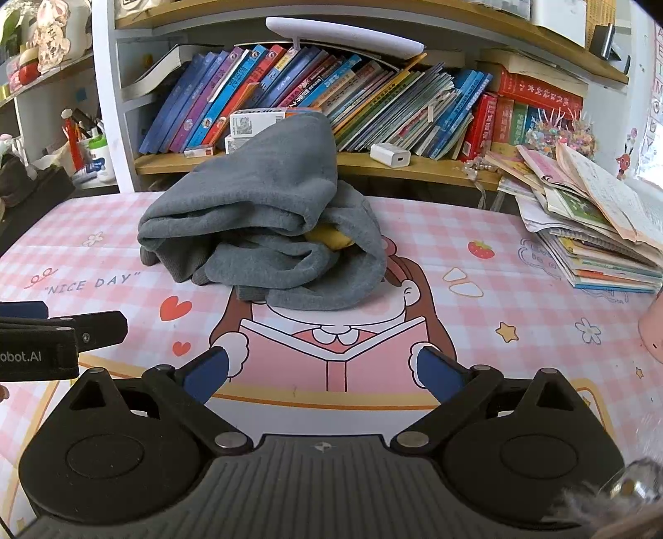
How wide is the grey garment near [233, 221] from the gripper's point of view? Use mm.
Something like 220 mm.
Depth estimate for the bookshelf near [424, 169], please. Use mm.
About 467 mm from the camera.
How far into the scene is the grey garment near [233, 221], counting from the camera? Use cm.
That's 25.5 cm.
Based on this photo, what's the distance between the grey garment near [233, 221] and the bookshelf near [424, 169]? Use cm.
Straight line: 34.8 cm.
